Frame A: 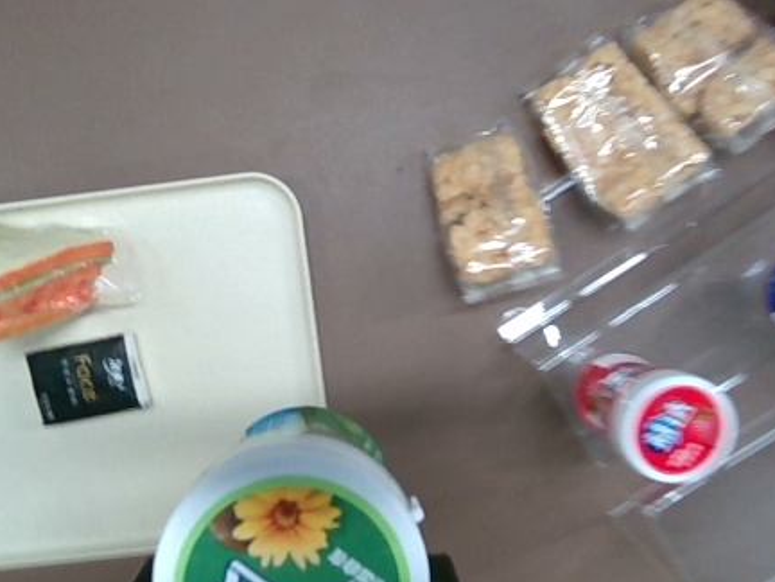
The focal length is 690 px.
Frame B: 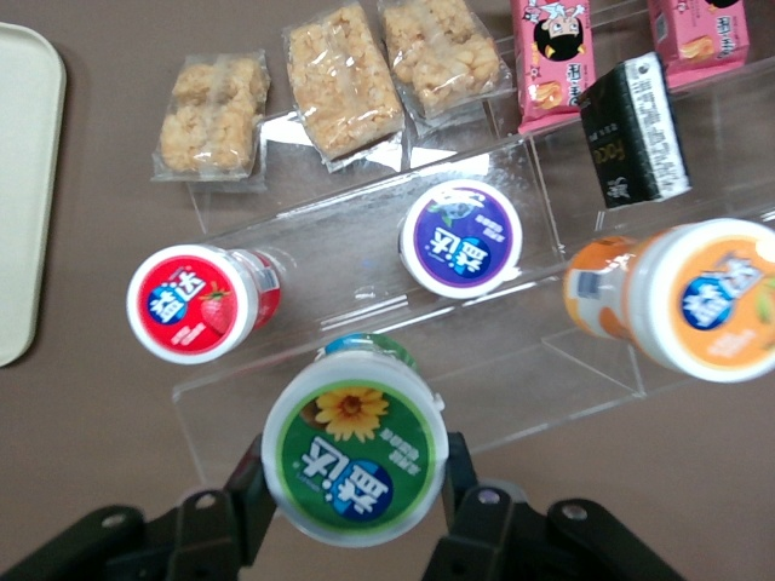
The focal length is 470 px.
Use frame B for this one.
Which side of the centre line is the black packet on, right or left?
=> right
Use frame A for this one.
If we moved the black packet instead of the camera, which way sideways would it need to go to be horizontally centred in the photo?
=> right
